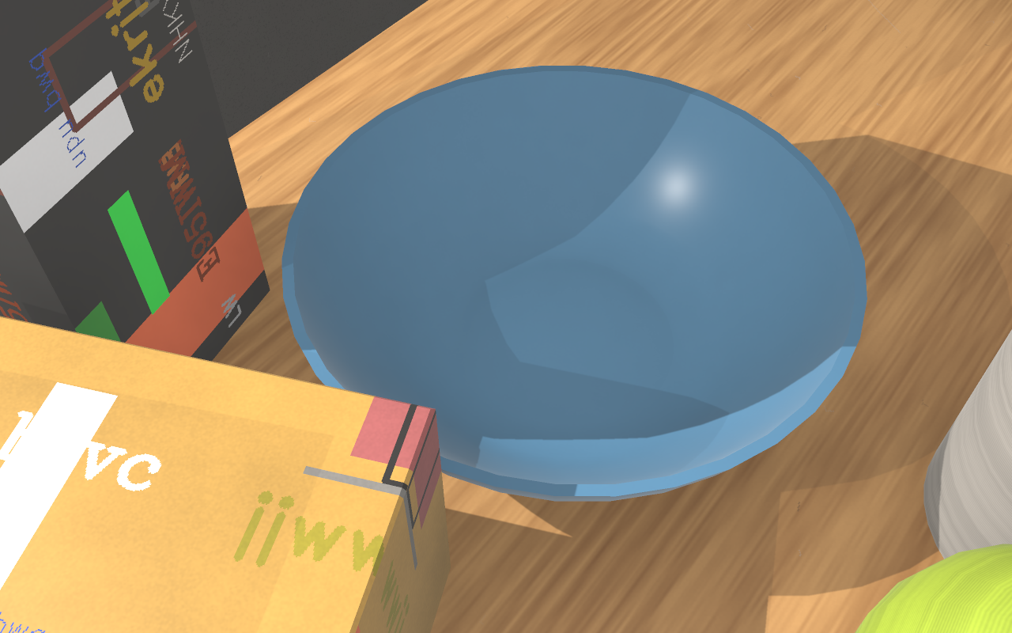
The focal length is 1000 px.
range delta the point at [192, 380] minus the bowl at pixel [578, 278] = -0.111 m
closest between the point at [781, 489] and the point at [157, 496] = The point at [157, 496]
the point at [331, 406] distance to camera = 0.202 m
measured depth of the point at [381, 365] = 0.279 m
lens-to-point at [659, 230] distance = 0.321 m
